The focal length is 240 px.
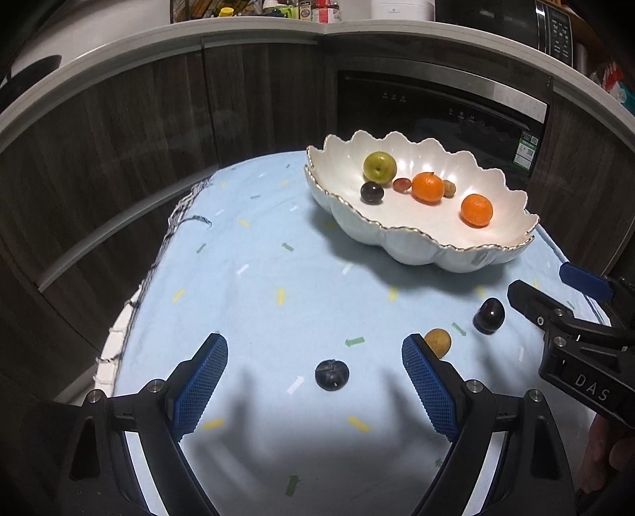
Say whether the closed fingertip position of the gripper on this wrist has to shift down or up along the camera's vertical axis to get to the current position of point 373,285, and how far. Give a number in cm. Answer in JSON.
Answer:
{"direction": "up", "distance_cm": 2.1}

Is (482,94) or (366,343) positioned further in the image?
(482,94)

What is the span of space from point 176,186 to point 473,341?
624mm

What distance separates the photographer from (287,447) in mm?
117

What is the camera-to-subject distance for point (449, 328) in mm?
173

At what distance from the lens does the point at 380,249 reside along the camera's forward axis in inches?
9.40

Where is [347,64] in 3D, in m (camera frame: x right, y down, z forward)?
(0.095, -0.599, 0.516)

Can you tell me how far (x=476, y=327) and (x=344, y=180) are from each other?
24.0 cm

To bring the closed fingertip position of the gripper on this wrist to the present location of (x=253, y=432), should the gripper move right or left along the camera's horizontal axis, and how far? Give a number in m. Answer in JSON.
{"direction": "left", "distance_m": 0.037}

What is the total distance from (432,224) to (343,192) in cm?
11.8

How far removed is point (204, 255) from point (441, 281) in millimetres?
236

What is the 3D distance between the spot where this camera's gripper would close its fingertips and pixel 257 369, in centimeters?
5.7

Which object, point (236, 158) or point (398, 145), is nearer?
point (398, 145)

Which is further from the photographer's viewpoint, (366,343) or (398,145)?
(398,145)

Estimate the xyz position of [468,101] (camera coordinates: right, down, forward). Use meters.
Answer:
(0.350, -0.385, 0.370)

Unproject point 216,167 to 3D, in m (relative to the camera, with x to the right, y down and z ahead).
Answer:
(-0.250, -0.261, 0.546)

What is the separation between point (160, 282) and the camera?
20.4 centimetres

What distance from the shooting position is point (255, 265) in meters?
0.22

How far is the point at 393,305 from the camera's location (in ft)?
0.63

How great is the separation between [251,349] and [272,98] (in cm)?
63.5

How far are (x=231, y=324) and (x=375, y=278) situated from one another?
0.422ft

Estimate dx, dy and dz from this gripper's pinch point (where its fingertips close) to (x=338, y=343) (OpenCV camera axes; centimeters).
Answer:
(1.8, 1.8, 4.0)

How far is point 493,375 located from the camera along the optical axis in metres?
0.14

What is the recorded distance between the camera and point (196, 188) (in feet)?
1.11

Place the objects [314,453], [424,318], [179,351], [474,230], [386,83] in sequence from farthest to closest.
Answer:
1. [386,83]
2. [474,230]
3. [424,318]
4. [179,351]
5. [314,453]

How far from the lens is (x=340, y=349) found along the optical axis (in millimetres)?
167

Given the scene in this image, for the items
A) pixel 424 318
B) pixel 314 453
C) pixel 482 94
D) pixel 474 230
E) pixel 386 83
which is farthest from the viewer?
pixel 386 83
